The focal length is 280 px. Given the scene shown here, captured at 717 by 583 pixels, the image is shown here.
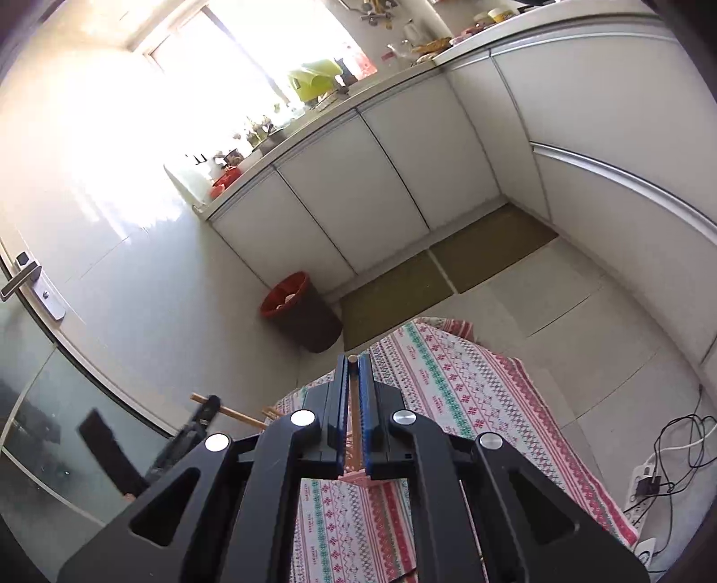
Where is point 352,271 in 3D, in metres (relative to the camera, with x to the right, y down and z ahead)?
(-0.006, -0.116, 1.307)

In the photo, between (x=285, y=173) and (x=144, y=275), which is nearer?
(x=144, y=275)

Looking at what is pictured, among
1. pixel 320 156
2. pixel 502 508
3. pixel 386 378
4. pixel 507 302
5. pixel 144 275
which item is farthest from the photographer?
pixel 320 156

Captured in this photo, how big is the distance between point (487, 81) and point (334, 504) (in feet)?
3.812

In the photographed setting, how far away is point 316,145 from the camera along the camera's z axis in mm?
957

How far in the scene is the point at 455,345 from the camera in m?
0.520

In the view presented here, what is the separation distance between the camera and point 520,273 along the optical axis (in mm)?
852

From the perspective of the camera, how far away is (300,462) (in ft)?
0.204

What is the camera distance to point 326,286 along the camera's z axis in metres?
1.342

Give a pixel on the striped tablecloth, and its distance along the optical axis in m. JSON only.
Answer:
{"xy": [452, 386], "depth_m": 0.463}

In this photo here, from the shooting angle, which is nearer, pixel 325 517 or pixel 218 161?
pixel 325 517

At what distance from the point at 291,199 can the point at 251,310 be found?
489mm

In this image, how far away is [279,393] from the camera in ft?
3.278

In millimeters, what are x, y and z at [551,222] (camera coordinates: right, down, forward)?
(730, -273, 804)

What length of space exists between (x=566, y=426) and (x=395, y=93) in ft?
3.945

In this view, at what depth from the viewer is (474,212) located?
1.161 metres

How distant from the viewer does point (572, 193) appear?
22.11 inches

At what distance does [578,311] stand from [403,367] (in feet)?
1.878
